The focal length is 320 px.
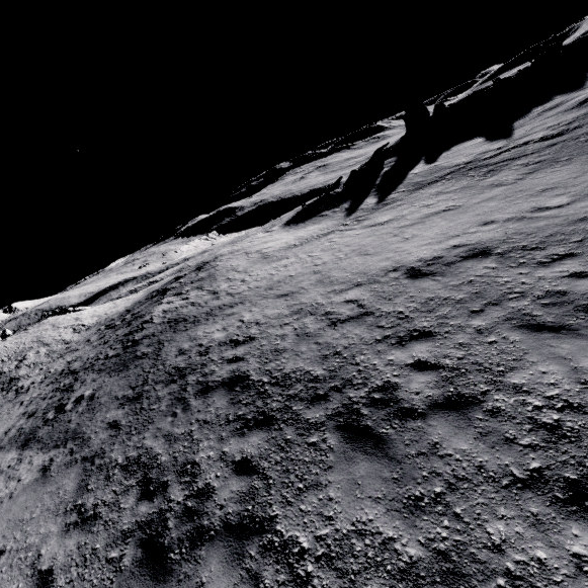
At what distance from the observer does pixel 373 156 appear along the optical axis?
32.8m

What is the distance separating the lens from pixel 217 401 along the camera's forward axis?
8811 millimetres

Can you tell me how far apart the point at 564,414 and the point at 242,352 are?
8131 mm

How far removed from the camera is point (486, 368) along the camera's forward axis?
19.6 ft

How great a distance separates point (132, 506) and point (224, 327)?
6.97 m

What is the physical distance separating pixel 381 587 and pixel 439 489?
1.42m

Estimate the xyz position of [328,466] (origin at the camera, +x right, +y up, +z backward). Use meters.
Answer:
(0.61, -2.98, -5.73)

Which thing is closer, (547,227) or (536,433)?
(536,433)

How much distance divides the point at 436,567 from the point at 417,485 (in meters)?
0.98

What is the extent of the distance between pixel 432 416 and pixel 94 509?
7428mm

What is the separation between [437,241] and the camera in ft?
39.0

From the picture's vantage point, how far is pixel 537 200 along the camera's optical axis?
36.9 feet

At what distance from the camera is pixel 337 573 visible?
4368 millimetres

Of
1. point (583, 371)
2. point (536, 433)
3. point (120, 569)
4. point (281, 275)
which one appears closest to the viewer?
point (536, 433)

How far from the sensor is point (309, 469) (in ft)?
19.2

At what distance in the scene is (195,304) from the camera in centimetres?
1752

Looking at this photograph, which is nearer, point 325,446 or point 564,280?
point 325,446

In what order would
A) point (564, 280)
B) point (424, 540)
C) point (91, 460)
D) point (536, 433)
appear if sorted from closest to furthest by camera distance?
point (424, 540) < point (536, 433) < point (564, 280) < point (91, 460)

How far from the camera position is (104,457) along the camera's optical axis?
29.1 feet

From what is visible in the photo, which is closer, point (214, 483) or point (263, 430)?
point (214, 483)

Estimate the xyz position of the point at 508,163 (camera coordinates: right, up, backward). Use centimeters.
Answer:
(1191, 725, -1730)

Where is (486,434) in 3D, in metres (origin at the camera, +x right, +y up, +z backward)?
(2.96, -2.16, -4.96)

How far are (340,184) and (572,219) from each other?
96.5 feet
